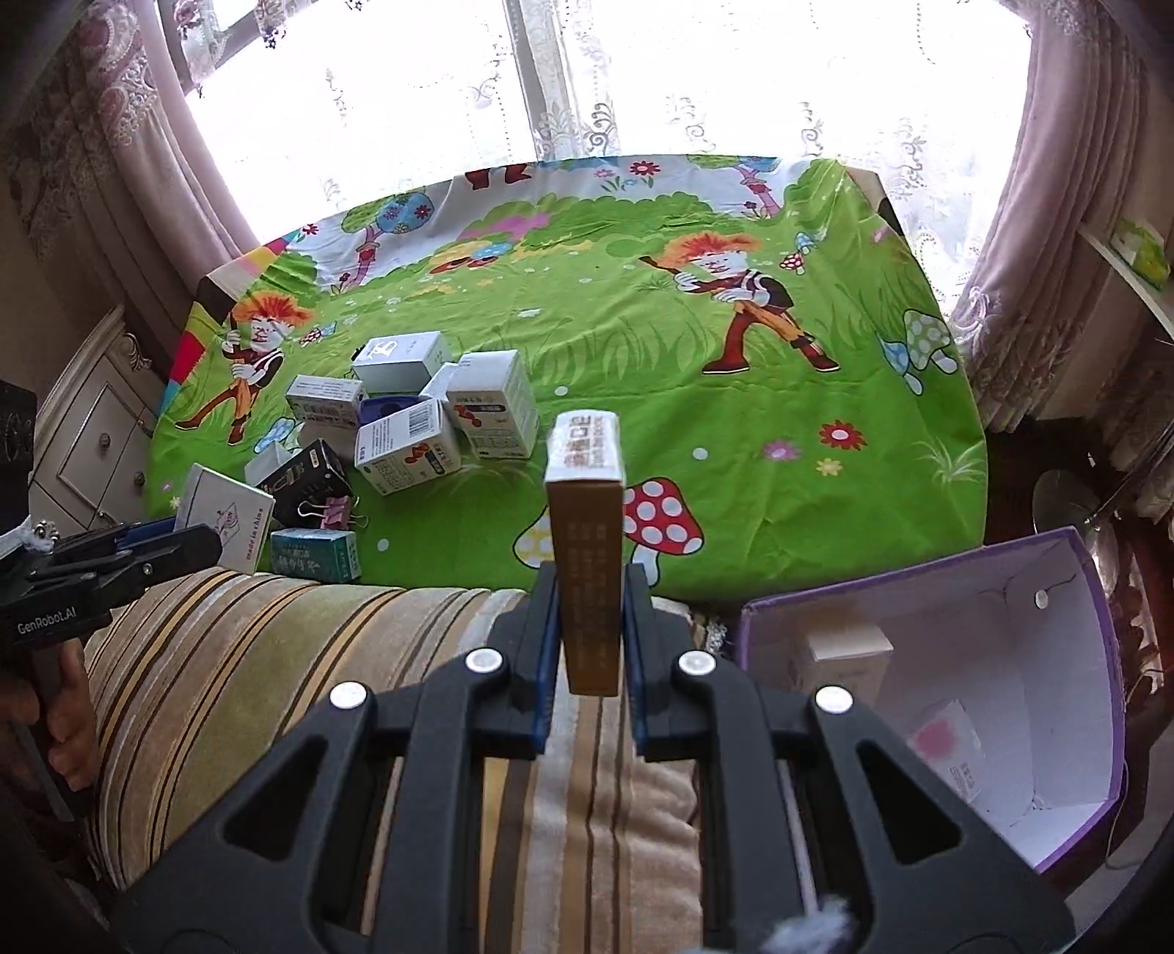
The tall narrow gold box near (588, 544) needs to end up where the striped cushion near (294, 661) is; how far left/right, up/down and forward/back should it go by the camera's axes? -> 14.1 centimeters to the left / 8.0 centimeters down / 7.3 centimeters forward.
Is the tall narrow gold box near (588, 544) less than 3 centimeters wide? Yes or no? -> Yes.
